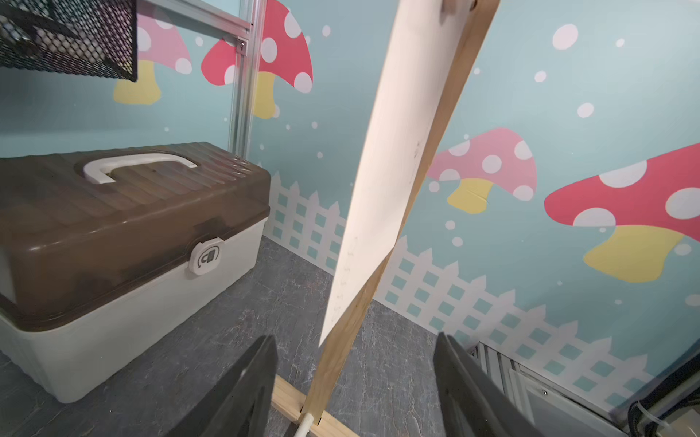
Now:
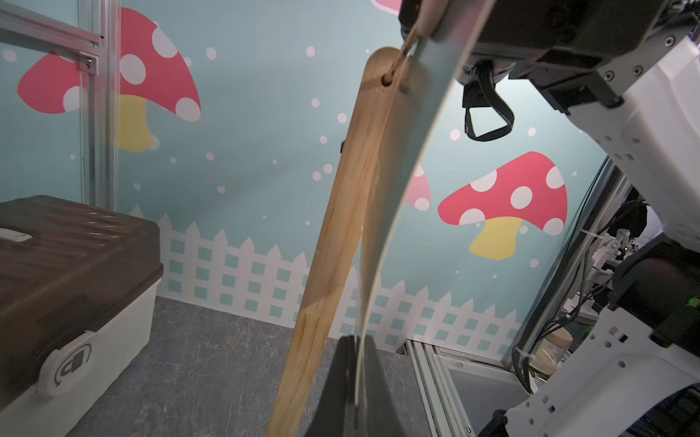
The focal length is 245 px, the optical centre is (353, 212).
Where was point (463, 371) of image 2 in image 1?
[547, 402]
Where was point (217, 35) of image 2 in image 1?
[334, 12]
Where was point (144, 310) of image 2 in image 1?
[254, 239]
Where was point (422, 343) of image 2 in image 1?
[498, 353]
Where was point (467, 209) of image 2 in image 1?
[589, 208]
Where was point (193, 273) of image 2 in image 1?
[291, 225]
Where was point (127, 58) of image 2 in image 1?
[266, 41]
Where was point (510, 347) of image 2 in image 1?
[629, 400]
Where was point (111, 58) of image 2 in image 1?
[256, 41]
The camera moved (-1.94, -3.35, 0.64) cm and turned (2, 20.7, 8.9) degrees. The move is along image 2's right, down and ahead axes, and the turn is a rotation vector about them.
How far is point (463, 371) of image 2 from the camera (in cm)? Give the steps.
Match in image 1: (547, 402)
Lens distortion: small, but non-square pixels can throw off triangulation
Estimated depth: about 58.7 cm
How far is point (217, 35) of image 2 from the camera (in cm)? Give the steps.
Match in image 1: (334, 12)
Lens distortion: small, but non-square pixels can throw off triangulation
Estimated depth: about 43.1 cm
